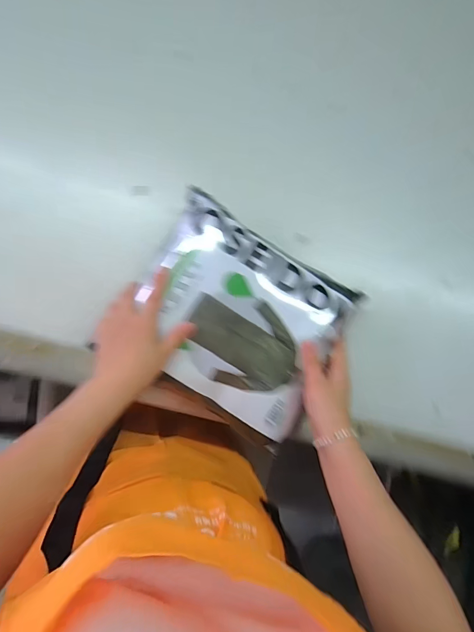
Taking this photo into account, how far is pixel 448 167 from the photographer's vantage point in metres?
0.92

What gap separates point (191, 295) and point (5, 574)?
0.979 feet

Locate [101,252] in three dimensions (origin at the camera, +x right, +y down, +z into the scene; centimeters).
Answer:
(-26.5, -12.4, 66.7)

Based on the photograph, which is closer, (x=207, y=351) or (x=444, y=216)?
(x=207, y=351)

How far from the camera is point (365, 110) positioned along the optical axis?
1.06 meters

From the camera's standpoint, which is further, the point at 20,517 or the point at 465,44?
the point at 465,44

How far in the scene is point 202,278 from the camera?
1.362 ft

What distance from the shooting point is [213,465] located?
48.7cm

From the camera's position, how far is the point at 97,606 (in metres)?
0.18

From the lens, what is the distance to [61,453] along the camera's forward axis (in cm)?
30.7

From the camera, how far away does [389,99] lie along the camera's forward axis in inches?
39.99

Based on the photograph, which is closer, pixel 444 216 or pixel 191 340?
pixel 191 340

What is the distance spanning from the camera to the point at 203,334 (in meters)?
0.42

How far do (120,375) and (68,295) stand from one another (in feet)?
1.13

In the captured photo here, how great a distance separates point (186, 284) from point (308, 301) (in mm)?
155

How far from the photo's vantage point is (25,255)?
0.58 metres

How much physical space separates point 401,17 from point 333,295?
0.97 metres

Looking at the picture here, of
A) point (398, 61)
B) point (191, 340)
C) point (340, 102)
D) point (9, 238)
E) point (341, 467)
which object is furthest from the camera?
point (340, 102)

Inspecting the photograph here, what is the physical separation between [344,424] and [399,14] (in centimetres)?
113.4

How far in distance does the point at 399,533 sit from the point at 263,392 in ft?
0.64

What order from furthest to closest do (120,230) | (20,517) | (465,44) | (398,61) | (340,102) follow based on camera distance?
(340,102) > (398,61) > (465,44) > (120,230) > (20,517)

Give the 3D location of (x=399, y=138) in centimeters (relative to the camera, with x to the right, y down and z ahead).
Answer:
(48.2, -52.7, 101.3)

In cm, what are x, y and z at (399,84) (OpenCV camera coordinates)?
(47.0, -67.0, 98.8)
